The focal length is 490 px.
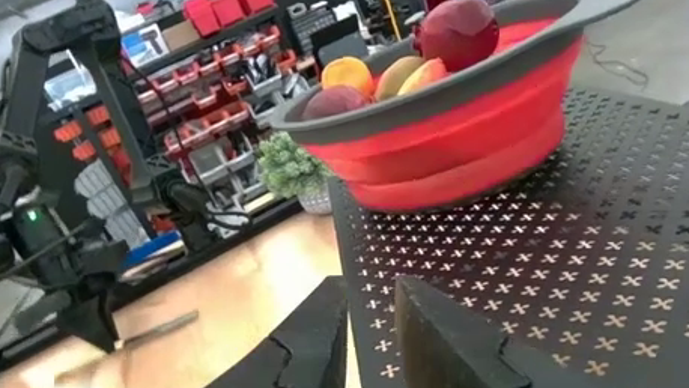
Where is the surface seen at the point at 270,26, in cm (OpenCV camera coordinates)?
(-35.8, -79.6, 232.4)

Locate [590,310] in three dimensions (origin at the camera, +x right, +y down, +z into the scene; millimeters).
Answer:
(88, 42, 177)

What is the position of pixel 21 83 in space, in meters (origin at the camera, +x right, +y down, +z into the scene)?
(-0.395, -0.135, 0.576)

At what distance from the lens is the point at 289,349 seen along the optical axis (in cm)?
6.8

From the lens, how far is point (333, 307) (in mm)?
86

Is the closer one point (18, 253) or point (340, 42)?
point (18, 253)

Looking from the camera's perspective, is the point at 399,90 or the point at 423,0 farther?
the point at 423,0

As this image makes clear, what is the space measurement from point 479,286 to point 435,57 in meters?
0.158

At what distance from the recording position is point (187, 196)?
0.727 metres

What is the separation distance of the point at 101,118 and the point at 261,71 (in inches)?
37.02

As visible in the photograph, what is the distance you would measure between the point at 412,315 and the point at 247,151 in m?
2.341

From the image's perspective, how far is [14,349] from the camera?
0.703 metres

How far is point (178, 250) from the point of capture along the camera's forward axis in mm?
806

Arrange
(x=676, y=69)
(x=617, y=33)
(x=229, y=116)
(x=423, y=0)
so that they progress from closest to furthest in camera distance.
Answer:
(x=229, y=116), (x=676, y=69), (x=617, y=33), (x=423, y=0)

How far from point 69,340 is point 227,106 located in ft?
5.835

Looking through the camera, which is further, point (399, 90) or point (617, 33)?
point (617, 33)

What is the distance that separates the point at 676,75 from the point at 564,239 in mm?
3271

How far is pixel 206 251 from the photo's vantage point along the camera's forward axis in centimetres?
76.0

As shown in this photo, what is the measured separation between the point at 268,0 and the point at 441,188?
2254mm

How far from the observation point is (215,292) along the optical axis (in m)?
0.644

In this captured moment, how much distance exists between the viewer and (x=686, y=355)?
0.146 m

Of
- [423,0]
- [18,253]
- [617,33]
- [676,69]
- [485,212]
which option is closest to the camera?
[485,212]

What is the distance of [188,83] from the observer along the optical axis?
2270 millimetres
